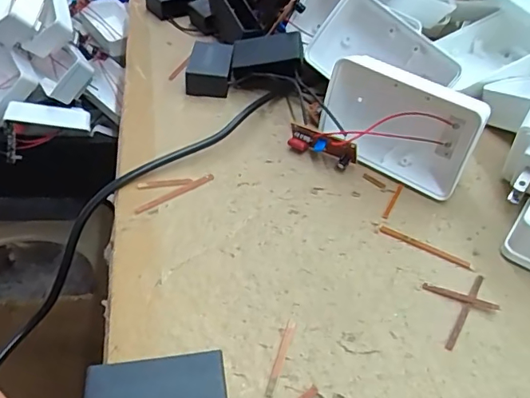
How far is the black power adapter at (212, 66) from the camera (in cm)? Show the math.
Edge pixels: (209, 42), (209, 97)
Actual span ≈ 3.9 cm
Span in the image = 97 − 42 = 55 px
Focal length ≈ 500 px
Depth = focal length × actual span / span in the image = 500 × 3.9 / 55 = 35.5 cm
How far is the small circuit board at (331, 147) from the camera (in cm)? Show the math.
Edge pixels: (291, 135), (356, 160)
Actual span ≈ 4.2 cm
Span in the image = √((356 − 291)² + (160 − 135)²) = 70 px
Depth = focal length × actual span / span in the image = 500 × 4.2 / 70 = 30.0 cm
